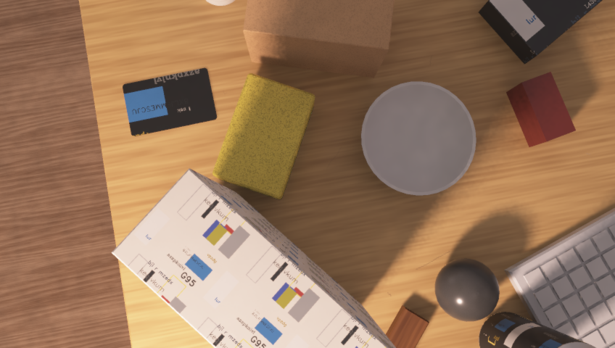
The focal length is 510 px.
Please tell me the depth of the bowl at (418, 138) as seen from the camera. 504 mm
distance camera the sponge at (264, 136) 464 mm
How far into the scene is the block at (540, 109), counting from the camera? 476 mm
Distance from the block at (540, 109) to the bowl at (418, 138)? 114 mm
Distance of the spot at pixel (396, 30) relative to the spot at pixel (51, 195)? 1025 mm
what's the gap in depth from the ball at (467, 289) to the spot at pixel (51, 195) 791 mm
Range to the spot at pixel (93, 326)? 1202 mm
